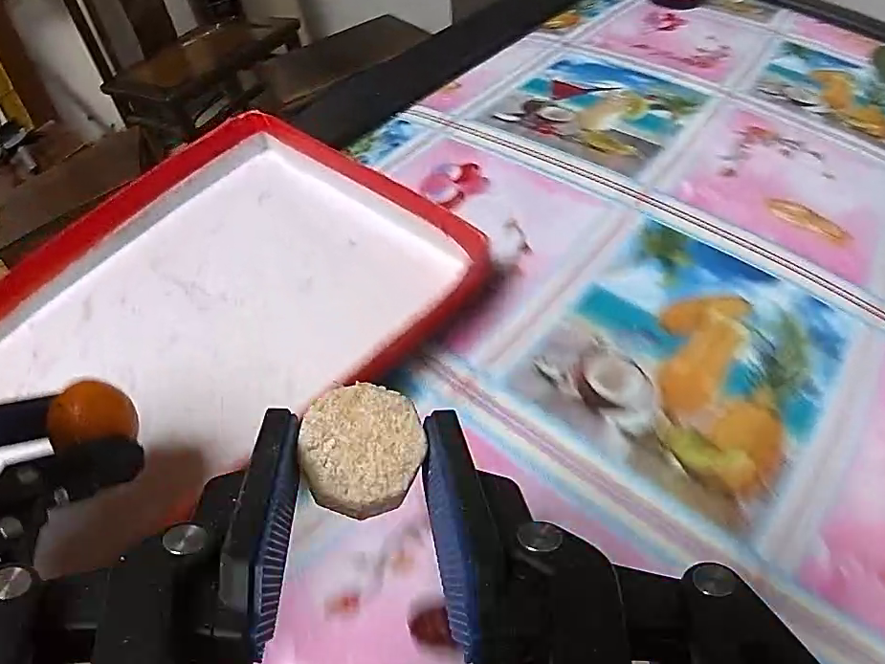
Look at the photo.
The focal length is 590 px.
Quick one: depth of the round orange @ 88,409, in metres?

0.199 m

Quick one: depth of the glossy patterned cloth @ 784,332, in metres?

0.214 m

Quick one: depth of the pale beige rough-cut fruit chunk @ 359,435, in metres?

0.112 m

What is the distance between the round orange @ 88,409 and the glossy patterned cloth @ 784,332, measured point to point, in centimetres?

29.3 cm

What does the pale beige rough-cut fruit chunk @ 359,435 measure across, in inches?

1.0 in

